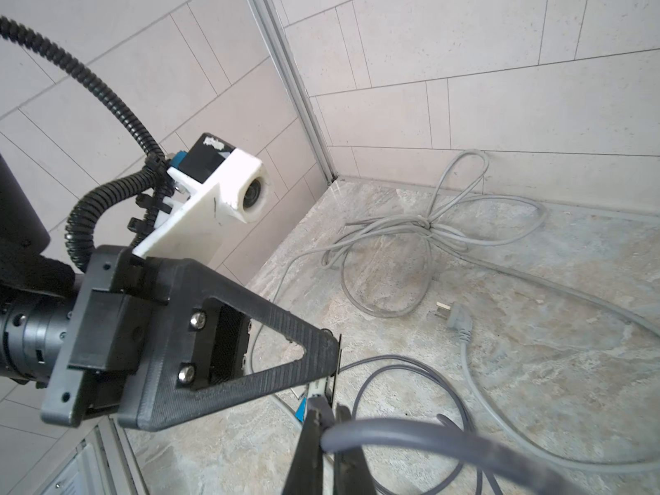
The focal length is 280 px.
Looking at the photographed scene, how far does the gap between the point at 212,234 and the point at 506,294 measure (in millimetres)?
412

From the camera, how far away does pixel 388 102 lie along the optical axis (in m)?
0.556

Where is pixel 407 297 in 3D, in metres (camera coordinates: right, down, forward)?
(0.129, 0.080, 0.466)

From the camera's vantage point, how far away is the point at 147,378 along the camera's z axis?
116 mm

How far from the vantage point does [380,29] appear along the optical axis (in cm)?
47.6

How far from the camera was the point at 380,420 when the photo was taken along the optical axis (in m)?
0.073

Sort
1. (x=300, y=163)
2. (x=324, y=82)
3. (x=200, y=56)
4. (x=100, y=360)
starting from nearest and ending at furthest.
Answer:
(x=100, y=360)
(x=200, y=56)
(x=324, y=82)
(x=300, y=163)

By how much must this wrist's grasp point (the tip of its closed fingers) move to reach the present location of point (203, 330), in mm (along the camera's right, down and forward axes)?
(-58, -19, 36)

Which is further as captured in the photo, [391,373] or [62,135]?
[62,135]

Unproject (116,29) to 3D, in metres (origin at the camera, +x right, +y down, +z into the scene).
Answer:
(-0.337, -0.319, 0.445)

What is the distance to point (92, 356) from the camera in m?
0.104

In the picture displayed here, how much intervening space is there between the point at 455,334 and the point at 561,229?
23.3 cm

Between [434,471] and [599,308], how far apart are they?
0.281 m

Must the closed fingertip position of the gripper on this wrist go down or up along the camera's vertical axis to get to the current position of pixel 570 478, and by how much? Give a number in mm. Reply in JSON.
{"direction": "down", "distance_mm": 158}

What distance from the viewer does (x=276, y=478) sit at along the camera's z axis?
36.2 cm

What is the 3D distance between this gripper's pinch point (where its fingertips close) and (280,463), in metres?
0.367

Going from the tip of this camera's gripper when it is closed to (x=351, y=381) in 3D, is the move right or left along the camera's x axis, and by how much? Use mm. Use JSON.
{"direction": "right", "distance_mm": 33}

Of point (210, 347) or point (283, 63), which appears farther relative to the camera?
point (283, 63)

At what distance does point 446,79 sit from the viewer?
1.527ft

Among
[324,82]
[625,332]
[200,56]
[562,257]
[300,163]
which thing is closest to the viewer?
[625,332]

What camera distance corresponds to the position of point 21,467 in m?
0.470

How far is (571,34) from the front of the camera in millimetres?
352

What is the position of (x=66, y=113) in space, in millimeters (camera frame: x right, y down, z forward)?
(-405, -192, 424)

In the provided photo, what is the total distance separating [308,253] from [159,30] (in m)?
0.449

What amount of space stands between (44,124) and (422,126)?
0.618 meters

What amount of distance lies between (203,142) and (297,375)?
0.461 feet

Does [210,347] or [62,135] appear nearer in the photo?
[210,347]
